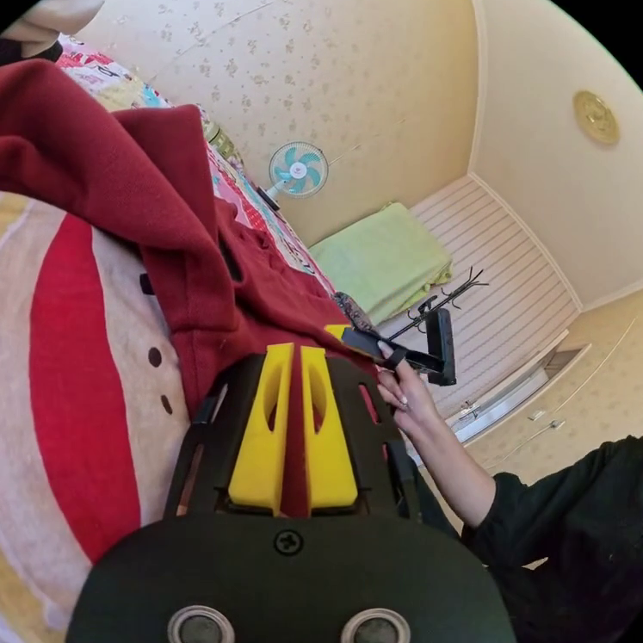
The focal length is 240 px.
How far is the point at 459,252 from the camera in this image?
289.3cm

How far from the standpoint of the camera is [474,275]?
109.72 inches

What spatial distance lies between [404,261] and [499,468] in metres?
2.227

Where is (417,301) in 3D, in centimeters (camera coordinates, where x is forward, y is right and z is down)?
(280.5, 113.9, -25.4)

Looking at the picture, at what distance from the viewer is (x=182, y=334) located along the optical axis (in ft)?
0.393

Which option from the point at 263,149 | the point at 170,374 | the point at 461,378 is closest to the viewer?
the point at 170,374

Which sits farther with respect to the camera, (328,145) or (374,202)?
(374,202)

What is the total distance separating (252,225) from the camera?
26.59 inches

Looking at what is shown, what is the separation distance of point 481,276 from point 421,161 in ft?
5.213

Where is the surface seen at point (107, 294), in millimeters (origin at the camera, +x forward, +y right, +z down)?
(86, -98, -16)

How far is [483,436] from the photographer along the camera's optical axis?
1.653 metres

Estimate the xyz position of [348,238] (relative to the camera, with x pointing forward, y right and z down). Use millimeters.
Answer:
(2821, 322, -991)

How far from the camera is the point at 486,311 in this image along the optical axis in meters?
2.688

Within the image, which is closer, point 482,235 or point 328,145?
point 328,145

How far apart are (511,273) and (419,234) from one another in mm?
1393

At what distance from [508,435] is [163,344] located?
2106mm

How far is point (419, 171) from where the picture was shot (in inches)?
103.21

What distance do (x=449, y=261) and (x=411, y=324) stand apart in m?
0.907

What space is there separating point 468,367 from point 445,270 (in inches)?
47.01

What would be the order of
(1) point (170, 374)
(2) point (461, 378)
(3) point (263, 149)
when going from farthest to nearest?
(2) point (461, 378) → (3) point (263, 149) → (1) point (170, 374)

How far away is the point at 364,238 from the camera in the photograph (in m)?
2.792

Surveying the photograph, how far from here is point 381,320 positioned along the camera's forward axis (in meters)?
2.776

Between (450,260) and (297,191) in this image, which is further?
(450,260)
